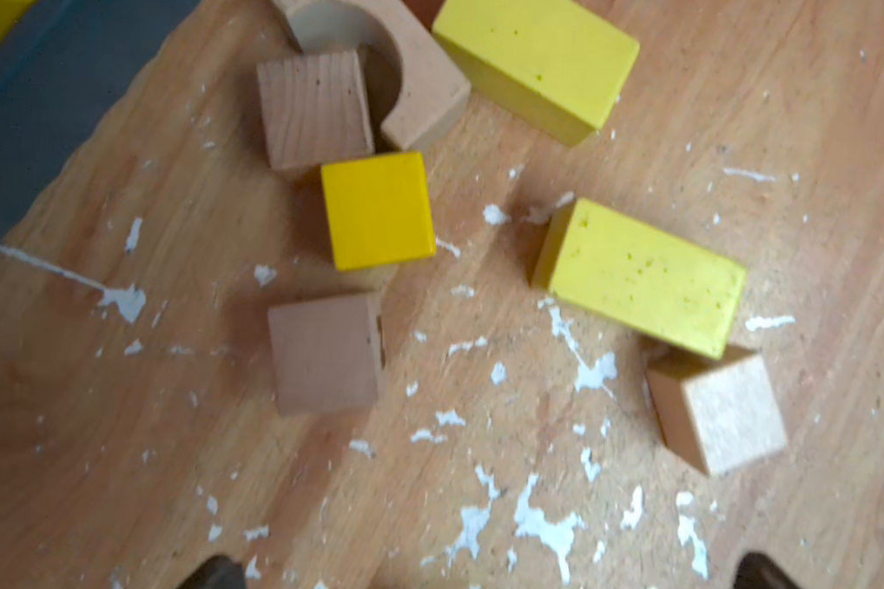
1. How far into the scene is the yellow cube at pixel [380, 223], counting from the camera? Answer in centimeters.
Depth: 17.0 cm.
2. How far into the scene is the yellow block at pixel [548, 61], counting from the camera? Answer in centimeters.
Depth: 17.7 cm.
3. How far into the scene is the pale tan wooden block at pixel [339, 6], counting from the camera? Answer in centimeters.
Depth: 17.4 cm.
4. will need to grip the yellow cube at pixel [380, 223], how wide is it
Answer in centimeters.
Roughly 2.9 cm.
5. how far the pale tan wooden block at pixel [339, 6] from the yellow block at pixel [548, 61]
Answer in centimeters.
approx 6.4 cm
